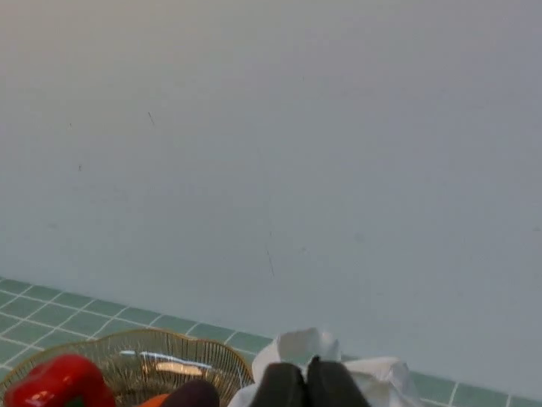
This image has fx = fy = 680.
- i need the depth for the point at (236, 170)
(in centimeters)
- ~59.2 cm.
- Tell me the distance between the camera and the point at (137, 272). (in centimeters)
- ~68.9 cm.
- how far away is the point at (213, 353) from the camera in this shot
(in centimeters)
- ~56.7 cm.
